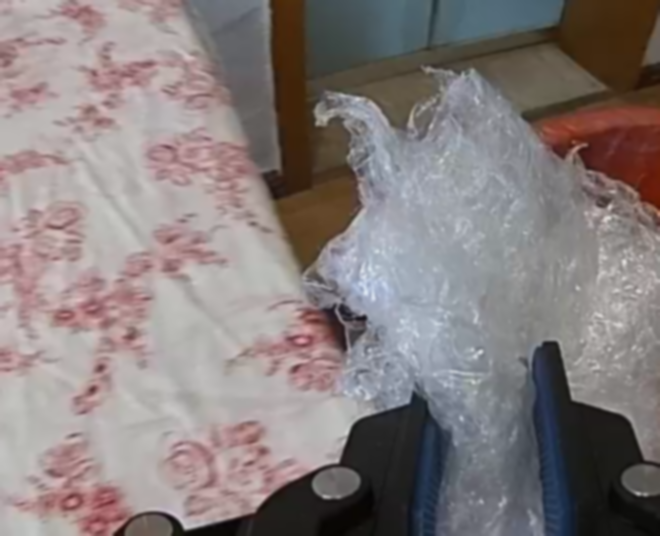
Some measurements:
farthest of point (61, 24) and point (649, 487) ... Point (61, 24).
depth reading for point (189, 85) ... 31.2 cm.
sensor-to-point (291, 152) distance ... 124.7 cm.
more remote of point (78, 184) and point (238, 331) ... Point (78, 184).
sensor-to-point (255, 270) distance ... 23.3 cm.
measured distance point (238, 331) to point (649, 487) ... 16.4 cm.
